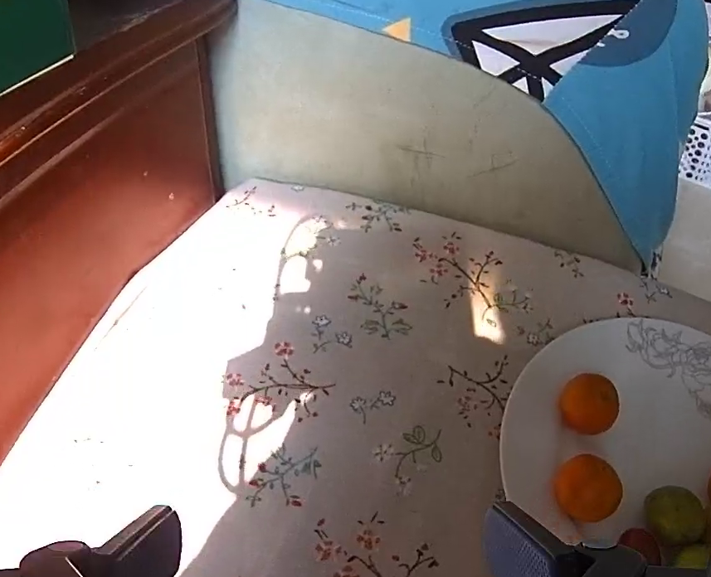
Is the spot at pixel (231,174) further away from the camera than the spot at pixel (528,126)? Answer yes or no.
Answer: Yes
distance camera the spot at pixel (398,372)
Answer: Around 331 mm.
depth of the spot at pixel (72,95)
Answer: Approximately 261 mm.
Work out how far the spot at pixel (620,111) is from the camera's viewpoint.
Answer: It's 330 mm away.
